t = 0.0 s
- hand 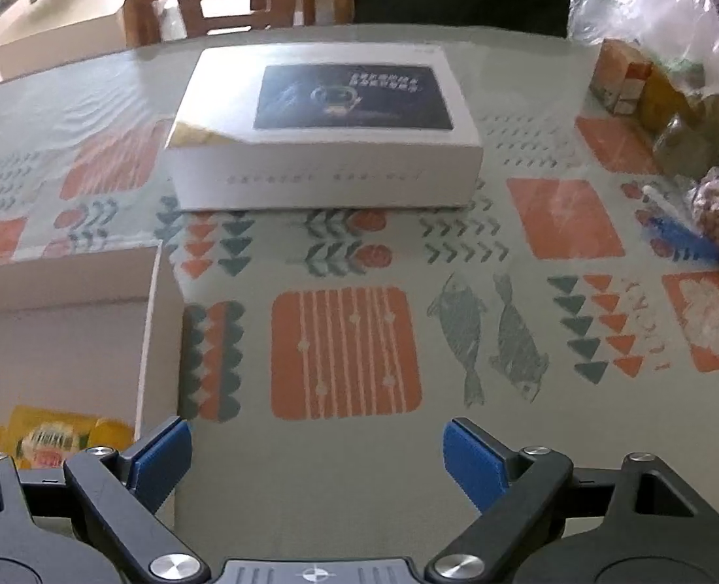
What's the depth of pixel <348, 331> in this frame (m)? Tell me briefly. Estimated at 0.342 metres.
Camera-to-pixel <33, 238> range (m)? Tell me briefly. About 0.381 metres.
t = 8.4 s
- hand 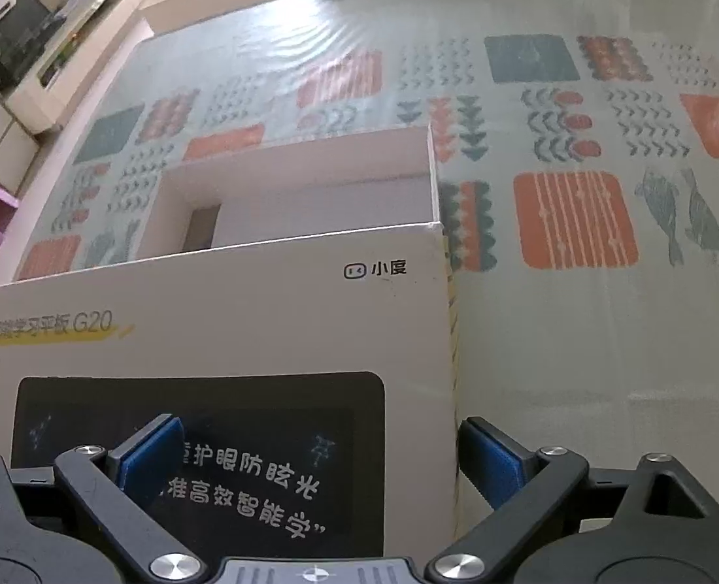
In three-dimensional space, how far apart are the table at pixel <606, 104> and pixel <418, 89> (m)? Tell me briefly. roughly 0.202 metres
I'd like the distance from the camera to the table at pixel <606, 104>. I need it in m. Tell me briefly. It's about 0.434 metres away.
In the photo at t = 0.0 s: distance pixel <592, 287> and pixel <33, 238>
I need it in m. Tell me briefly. I get 0.499 metres.
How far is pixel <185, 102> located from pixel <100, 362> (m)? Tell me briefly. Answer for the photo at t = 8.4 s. That's roughly 0.549 metres.
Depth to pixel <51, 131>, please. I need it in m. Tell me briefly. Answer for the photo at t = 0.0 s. Estimated at 0.481 metres.
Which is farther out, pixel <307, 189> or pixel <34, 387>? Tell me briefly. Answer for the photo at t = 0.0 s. That's pixel <307, 189>.
